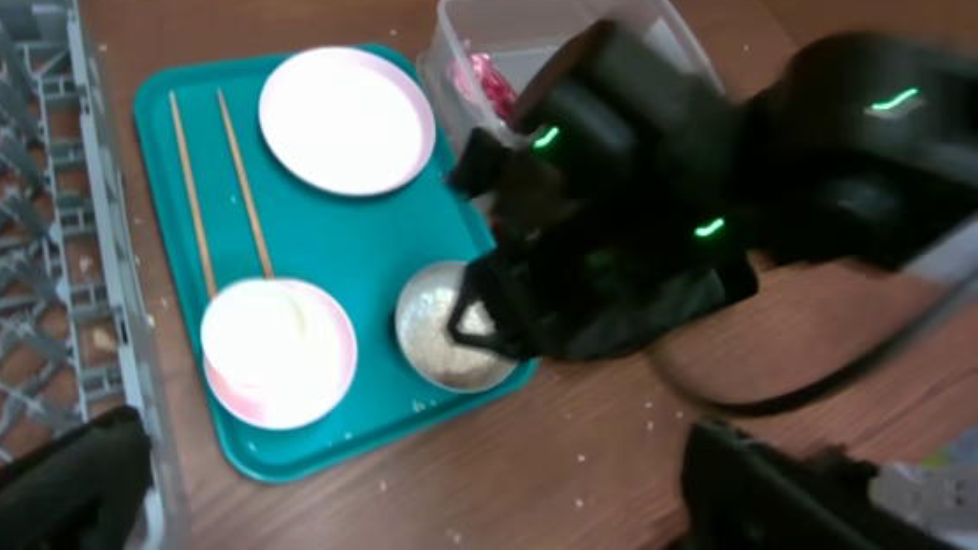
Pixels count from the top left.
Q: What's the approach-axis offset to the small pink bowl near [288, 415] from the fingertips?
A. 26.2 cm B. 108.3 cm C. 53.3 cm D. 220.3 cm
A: A. 26.2 cm
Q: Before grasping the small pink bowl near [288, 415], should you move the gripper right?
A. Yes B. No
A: B. No
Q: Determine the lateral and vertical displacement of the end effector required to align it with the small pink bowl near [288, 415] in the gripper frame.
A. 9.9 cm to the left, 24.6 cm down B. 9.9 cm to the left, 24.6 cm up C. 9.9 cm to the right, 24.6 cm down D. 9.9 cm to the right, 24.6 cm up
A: A. 9.9 cm to the left, 24.6 cm down
